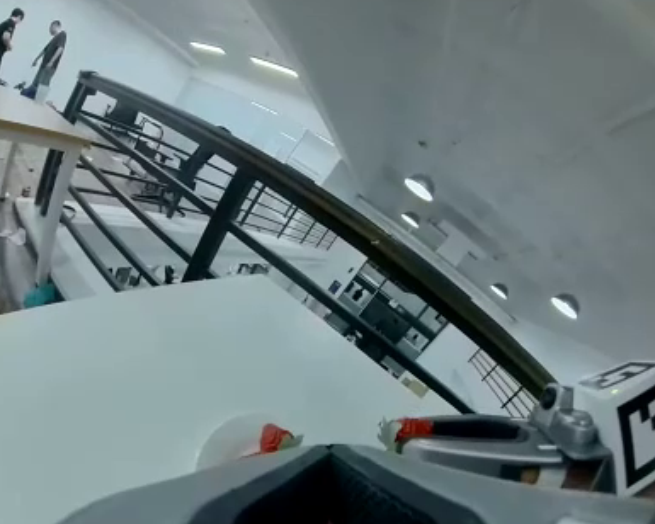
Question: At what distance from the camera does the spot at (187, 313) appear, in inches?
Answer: 12.1in.

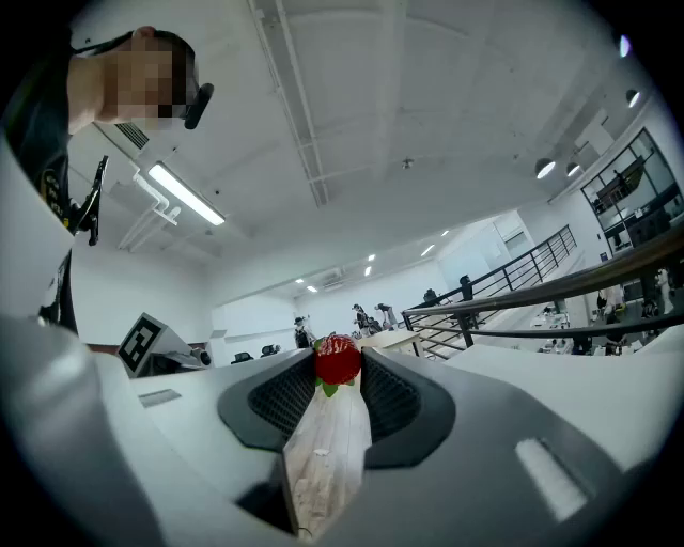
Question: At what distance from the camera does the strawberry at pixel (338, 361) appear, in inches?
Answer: 3.7in.

